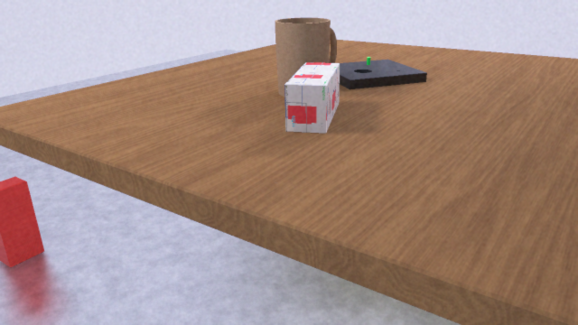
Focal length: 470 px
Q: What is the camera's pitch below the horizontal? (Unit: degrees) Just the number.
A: 23
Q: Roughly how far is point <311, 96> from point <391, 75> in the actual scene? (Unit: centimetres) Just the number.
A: 26.0
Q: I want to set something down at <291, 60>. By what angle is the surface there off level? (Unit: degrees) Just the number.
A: 88
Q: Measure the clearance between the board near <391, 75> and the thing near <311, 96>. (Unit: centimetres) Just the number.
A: 8.2
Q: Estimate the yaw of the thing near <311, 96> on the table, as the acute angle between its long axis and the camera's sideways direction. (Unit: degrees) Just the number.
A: 78
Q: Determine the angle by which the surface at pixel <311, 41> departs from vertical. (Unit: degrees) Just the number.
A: 1
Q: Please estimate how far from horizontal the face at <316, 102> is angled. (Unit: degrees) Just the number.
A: 90
